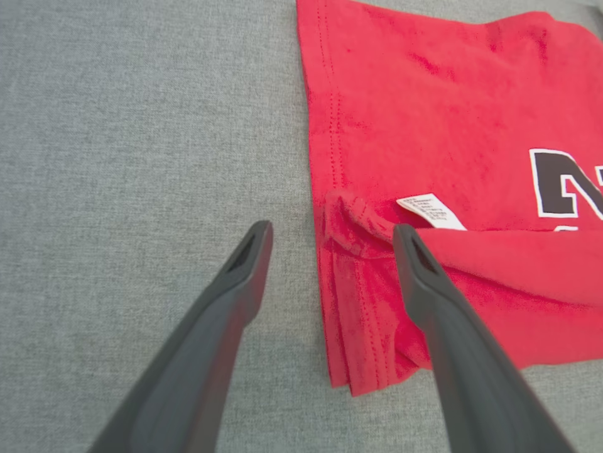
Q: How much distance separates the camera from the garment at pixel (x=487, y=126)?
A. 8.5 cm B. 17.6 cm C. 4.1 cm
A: B.
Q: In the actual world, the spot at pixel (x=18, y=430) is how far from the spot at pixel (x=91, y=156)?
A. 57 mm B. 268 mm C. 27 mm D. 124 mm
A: D.
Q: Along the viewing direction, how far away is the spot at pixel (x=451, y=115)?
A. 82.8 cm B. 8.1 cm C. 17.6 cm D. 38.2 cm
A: C.
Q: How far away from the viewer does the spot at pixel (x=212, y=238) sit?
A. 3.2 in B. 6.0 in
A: B.
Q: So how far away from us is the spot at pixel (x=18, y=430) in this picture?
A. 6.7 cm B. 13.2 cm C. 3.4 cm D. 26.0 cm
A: B.
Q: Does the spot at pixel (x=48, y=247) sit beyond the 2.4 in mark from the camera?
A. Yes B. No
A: A.
